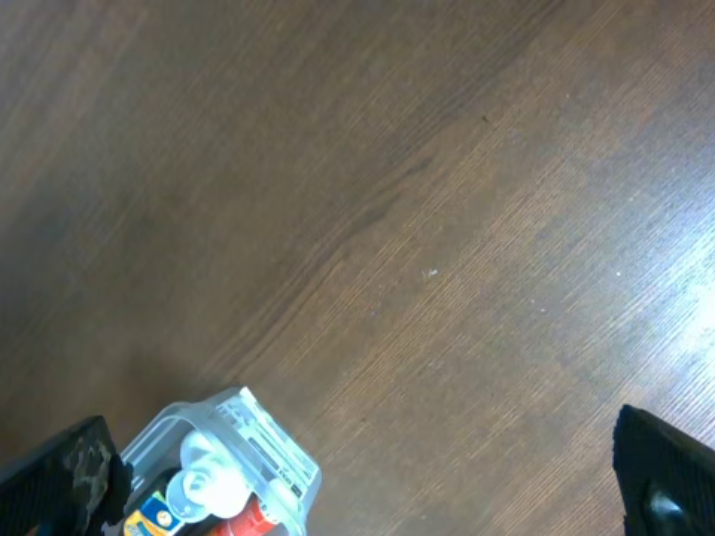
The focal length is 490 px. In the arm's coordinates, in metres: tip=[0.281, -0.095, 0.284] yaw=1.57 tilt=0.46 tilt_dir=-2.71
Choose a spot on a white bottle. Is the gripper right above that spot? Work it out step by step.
White bottle: pixel (207, 490)
Going straight down, the gripper lands at: (422, 304)
Offset right in the picture ≈ -0.150 m
Offset up in the picture ≈ -0.132 m
Picture right, in the arm's axes = (cos(yaw), sin(yaw)) = (cos(1.57), sin(1.57)) = (0.001, 1.000)
Picture up, in the arm's axes = (-sin(yaw), cos(yaw)) = (-1.000, 0.001)
Move = offset right × picture right + offset up × picture up = -0.150 × (0.001, 1.000) + (-0.132) × (-1.000, 0.001) = (0.132, -0.150) m
Target = tip + move = (0.281, -0.095) + (0.132, -0.150) = (0.413, -0.245) m
Distance to move = √(0.132² + (-0.150)²) = 0.200 m
Lined up (within 0.02 m)? 0.200 ≥ 0.02, so no
